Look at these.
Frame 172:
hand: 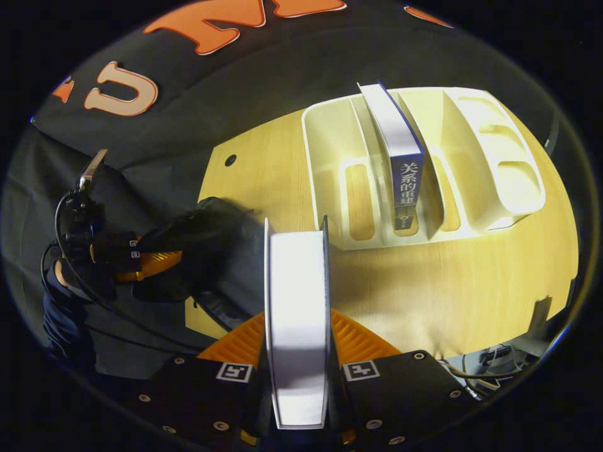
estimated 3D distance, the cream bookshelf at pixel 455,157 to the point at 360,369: 41.5 cm
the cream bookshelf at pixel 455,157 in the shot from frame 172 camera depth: 28.4 cm
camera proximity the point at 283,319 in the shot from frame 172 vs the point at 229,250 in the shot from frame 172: The point at 283,319 in the shot from frame 172
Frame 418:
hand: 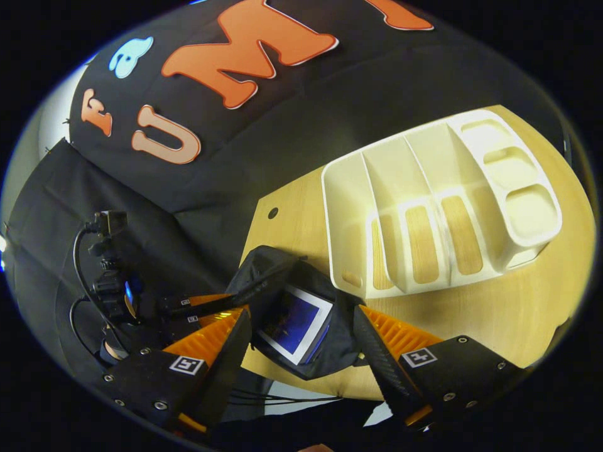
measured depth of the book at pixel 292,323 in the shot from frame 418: 38.1 cm
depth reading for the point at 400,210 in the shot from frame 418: 40.4 cm
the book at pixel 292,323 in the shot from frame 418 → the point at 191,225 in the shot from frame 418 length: 90.4 cm
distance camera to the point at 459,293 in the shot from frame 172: 24.6 cm
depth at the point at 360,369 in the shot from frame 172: 5.9 cm
